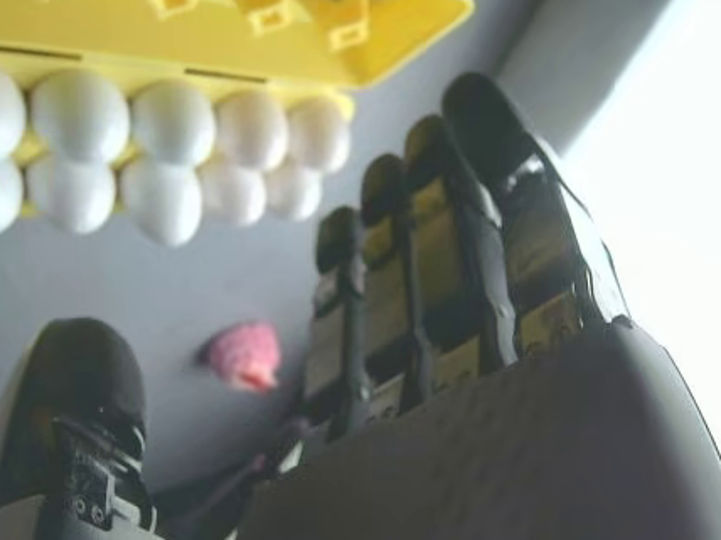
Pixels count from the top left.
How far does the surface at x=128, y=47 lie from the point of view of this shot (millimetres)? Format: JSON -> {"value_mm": 257}
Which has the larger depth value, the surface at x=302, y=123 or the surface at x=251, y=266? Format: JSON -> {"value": "surface at x=251, y=266"}
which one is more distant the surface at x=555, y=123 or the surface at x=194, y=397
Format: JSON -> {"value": "surface at x=194, y=397"}
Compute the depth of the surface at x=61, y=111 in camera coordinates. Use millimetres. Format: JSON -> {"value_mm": 248}
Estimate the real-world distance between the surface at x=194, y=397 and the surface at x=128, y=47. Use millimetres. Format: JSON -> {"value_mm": 466}
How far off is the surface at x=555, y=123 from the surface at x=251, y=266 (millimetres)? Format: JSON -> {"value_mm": 273}
